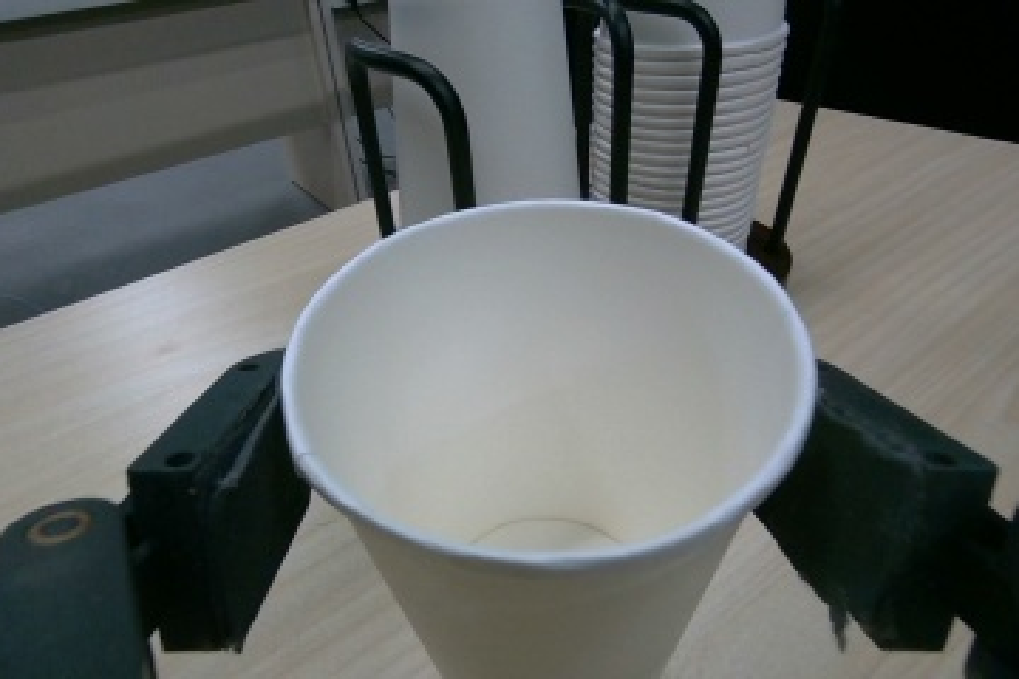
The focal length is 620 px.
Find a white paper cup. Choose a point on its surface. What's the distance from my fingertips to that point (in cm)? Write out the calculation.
Where the fingertips would meet: at (528, 380), depth ~ 11.4 cm
White paper cup: at (553, 369), depth ~ 11.4 cm
Ahead = object depth - fingertip depth = 11.4 - 11.4 = 0.0 cm
Right of the fingertips ~ 0.5 cm
Down from the fingertips ~ -0.2 cm
Distance = sqrt(ahead**2 + right**2 + down**2) = sqrt(0.0**2 + 0.5**2 + (-0.2)**2) = 0.5 cm
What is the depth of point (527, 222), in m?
0.098
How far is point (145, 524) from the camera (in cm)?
6.6
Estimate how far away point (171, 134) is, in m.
1.432
